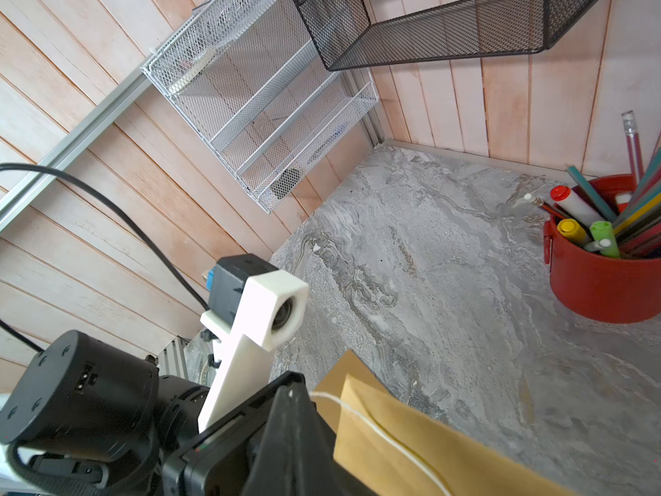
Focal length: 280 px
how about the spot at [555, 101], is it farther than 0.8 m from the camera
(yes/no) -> No
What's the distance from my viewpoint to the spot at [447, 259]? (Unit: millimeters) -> Somewhere near 474 mm.
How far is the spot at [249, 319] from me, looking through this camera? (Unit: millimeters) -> It's roughly 130 mm from the lens.
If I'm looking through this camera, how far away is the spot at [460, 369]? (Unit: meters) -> Roughly 0.380 m.
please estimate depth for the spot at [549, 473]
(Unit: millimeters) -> About 301 mm from the camera.
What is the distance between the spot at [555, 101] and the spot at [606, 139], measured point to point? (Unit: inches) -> Somewhere around 3.1 in.
